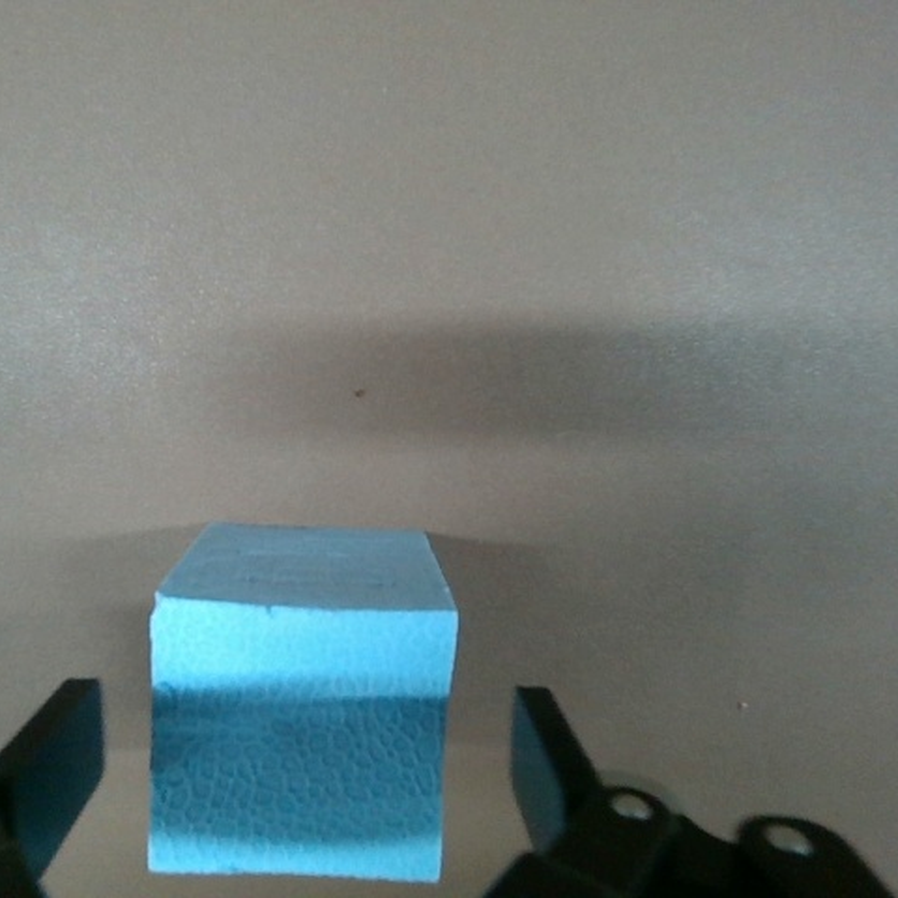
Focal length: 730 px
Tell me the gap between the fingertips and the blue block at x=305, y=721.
29 mm
